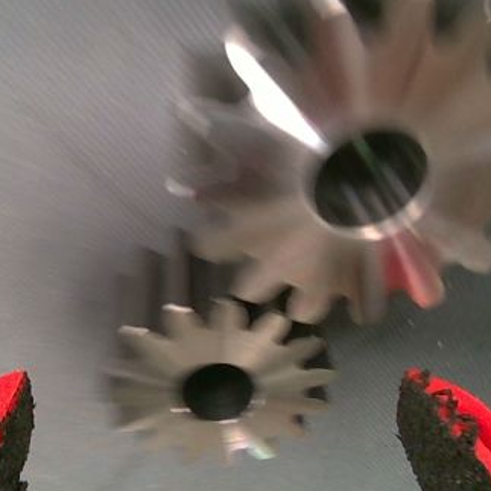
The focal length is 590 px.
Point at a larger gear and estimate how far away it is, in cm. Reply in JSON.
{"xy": [395, 119], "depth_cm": 7.5}
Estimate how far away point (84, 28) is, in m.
0.092
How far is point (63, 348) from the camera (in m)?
0.127
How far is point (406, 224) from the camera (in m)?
0.081
